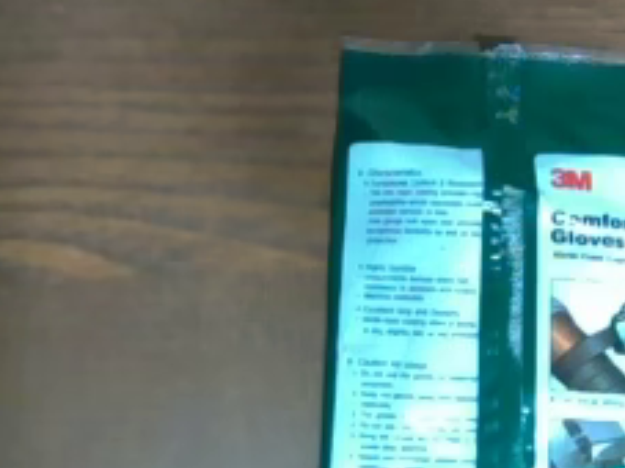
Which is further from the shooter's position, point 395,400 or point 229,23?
point 229,23

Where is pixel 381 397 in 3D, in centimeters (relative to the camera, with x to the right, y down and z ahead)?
(2.5, 5.7, 32.2)

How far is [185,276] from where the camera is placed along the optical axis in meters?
0.34

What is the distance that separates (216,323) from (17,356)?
0.07 m

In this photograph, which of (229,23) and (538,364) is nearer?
(538,364)

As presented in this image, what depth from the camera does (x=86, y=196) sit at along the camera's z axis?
1.144 feet

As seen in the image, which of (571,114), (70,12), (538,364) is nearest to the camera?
(538,364)

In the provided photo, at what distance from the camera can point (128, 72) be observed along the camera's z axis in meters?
0.36

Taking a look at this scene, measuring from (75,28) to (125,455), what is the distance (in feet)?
0.55

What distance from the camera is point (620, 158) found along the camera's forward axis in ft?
1.09

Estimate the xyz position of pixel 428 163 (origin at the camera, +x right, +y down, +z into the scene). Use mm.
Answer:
(44, -27, 335)

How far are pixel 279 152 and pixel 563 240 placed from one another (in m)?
0.11

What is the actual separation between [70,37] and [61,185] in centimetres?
6.2

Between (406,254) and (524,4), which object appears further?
(524,4)

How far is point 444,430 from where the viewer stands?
12.52 inches

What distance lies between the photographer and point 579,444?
0.31 meters

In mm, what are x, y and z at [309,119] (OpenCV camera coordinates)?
(-1, -45, 350)

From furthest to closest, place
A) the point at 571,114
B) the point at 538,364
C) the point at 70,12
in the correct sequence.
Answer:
the point at 70,12 > the point at 571,114 > the point at 538,364

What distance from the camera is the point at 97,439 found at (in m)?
0.33

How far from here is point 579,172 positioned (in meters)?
0.33

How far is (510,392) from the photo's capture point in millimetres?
317

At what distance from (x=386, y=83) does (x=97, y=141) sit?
116 millimetres
